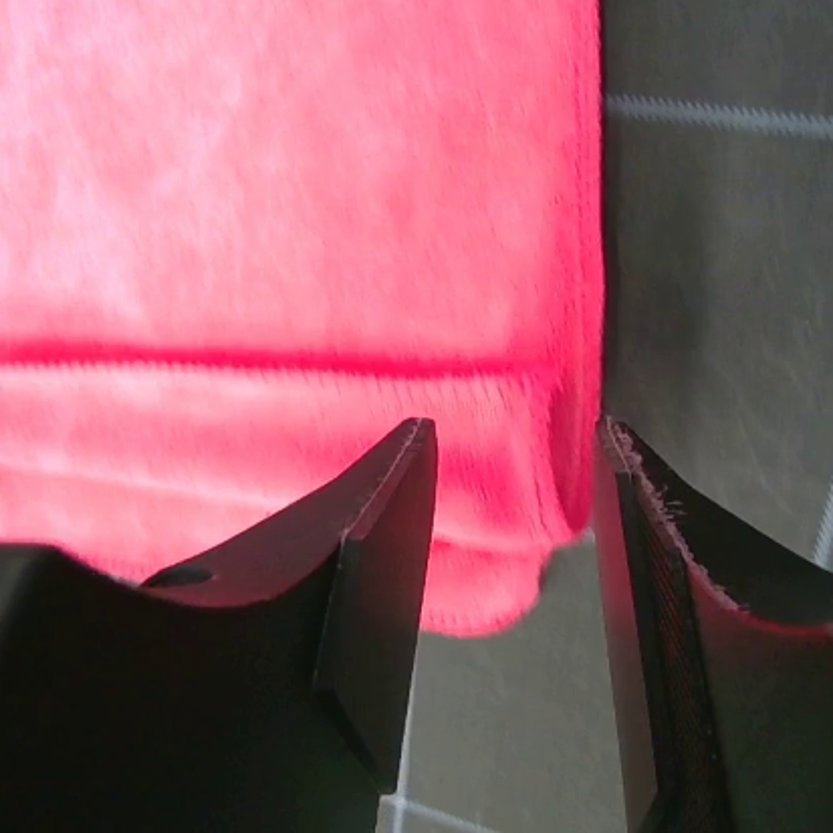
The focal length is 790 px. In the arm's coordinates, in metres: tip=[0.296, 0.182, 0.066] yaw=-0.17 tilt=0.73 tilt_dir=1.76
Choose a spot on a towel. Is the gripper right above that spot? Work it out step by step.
Towel: pixel (236, 138)
Where the gripper would land: (560, 397)
Gap right in the image: about -0.089 m
Gap up in the image: about 0.060 m
Image right, in the arm's axes = (cos(yaw), sin(yaw)) = (cos(-0.17), sin(-0.17)) = (0.986, -0.169)
Image up, in the arm's axes = (-sin(yaw), cos(yaw)) = (0.169, 0.986)
Move = gap right * image right + gap up * image up = -0.089 * (0.986, -0.169) + 0.060 * (0.169, 0.986) = (-0.078, 0.074) m
Target = tip + move = (0.296, 0.182) + (-0.078, 0.074) = (0.218, 0.256) m
Distance to move = sqrt((-0.078)^2 + 0.074^2) = 0.108 m
Lined up (within 0.02 m)? 0.108 >= 0.02, so no
